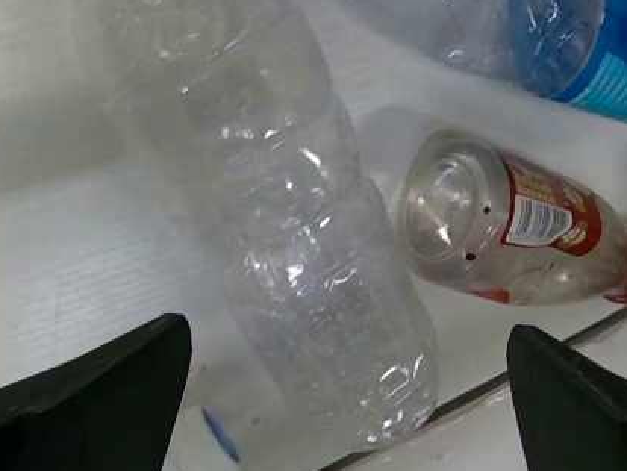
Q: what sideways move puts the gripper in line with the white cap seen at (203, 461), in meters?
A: Best guess: 0.052 m to the left.
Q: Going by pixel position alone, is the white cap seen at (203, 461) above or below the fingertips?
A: In the camera image, the white cap seen at (203, 461) is below the fingertips.
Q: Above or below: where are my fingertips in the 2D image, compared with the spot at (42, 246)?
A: The fingertips appear below the spot at (42, 246) in the 2D image.
